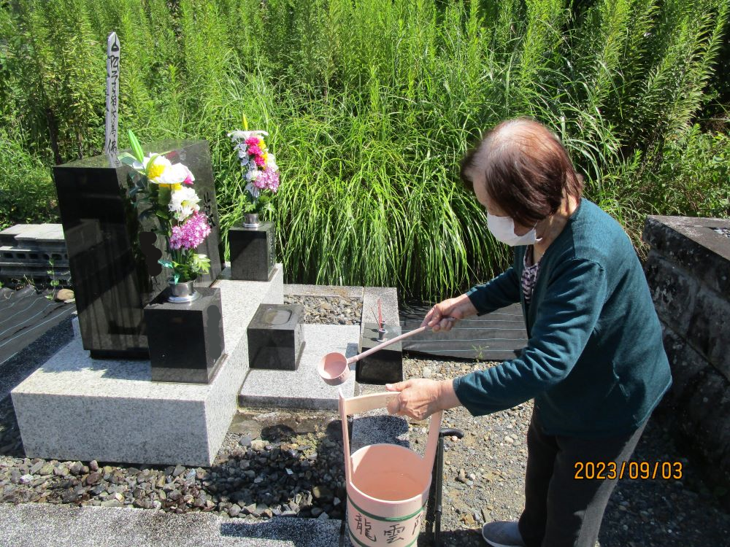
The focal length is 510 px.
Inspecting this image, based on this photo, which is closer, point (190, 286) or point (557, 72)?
point (190, 286)

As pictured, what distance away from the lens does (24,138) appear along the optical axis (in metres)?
6.25

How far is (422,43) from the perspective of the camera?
502cm

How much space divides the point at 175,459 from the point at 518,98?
3.95m

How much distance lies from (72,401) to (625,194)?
4.69 m

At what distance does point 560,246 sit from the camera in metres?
1.28

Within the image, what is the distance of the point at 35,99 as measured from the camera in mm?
4844

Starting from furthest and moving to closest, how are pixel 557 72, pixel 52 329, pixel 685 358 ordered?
pixel 557 72, pixel 52 329, pixel 685 358

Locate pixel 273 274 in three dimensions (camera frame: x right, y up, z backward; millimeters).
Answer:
(-647, -8, -3588)

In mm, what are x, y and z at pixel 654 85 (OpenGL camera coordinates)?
(2709, 1759, -4754)

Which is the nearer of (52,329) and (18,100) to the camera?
(52,329)

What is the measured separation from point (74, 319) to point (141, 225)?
1015 millimetres

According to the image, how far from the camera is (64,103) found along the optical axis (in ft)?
15.7

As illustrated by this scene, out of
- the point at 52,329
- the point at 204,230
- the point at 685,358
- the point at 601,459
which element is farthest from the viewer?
the point at 52,329

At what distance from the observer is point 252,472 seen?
2207 mm

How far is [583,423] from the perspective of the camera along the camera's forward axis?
1.41 meters

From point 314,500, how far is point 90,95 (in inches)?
176

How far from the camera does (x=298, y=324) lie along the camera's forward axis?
2918mm

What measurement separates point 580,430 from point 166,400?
1.63 m

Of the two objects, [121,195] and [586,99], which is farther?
[586,99]

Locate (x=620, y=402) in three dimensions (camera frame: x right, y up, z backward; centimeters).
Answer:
(69, -35, -138)

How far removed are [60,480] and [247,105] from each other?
3.51 m

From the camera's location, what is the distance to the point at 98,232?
2293 mm
